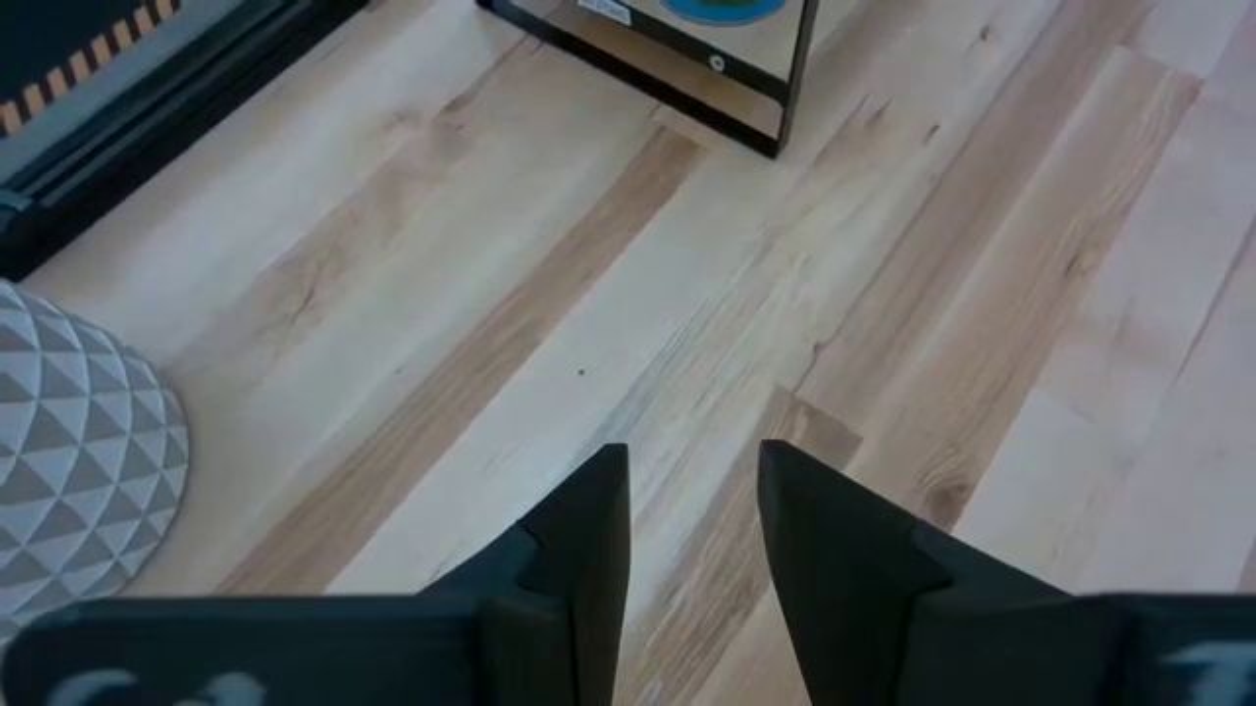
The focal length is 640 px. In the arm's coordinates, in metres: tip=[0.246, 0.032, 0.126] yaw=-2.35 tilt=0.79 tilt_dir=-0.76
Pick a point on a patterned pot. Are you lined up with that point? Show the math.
Patterned pot: at (93, 428)
Spot straight below the gripper: (670, 571)
Offset right in the picture ≈ -0.198 m
Offset up in the picture ≈ 0.041 m
Picture right, in the arm's axes = (cos(yaw), sin(yaw)) = (cos(-2.35), sin(-2.35)) = (-0.703, -0.711)
Picture up, in the arm's axes = (-sin(yaw), cos(yaw)) = (0.711, -0.703)
Move = offset right · picture right + offset up · picture up = -0.198 · (-0.703, -0.711) + 0.041 · (0.711, -0.703) = (0.168, 0.112) m
Target = tip + move = (0.246, 0.032) + (0.168, 0.112) = (0.414, 0.144) m
Distance to move = √(0.168² + 0.112²) = 0.202 m
Lined up (within 0.02 m)? 0.202 ≥ 0.02, so no
